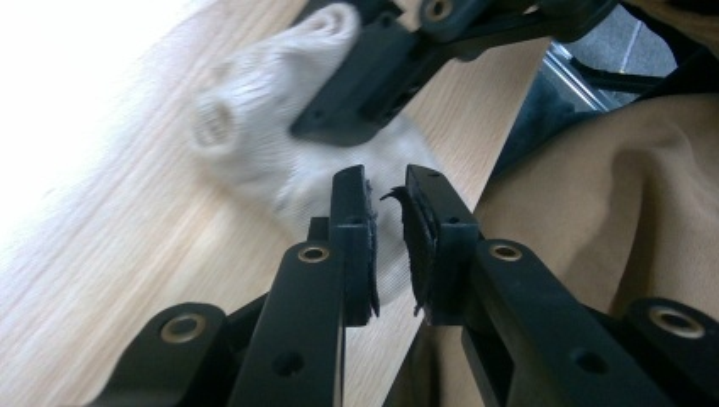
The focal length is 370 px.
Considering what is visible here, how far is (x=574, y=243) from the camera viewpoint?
0.18 m

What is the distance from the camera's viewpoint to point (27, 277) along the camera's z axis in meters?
0.10

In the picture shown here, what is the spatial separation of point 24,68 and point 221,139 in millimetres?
60

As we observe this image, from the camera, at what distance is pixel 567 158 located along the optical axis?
0.20m

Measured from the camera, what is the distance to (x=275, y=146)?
0.11 meters

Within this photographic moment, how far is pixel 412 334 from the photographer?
0.14m

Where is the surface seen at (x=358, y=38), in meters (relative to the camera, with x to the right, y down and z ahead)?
(0.000, -0.045, 0.099)

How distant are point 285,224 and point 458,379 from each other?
0.12 m

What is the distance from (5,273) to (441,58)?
0.13 meters

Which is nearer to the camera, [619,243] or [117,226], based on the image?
[117,226]

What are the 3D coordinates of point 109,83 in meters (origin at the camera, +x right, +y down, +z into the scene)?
(-0.078, -0.037, 0.113)

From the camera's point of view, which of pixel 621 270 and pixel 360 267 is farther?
pixel 621 270

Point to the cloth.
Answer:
(246,138)

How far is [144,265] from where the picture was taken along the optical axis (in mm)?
110

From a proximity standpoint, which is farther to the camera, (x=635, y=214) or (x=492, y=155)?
(x=635, y=214)

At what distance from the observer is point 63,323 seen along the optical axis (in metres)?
0.10

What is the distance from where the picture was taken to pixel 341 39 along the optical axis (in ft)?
0.32

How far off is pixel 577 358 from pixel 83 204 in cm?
12.5
